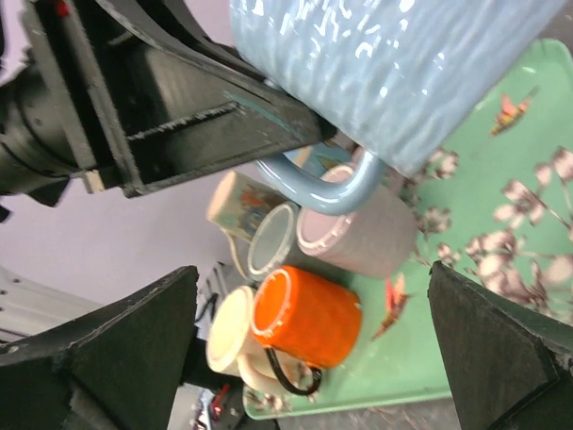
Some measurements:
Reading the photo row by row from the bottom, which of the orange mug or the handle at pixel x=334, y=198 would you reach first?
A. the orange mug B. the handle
A
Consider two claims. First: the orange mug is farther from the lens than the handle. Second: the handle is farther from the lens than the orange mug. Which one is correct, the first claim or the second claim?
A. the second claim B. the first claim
B
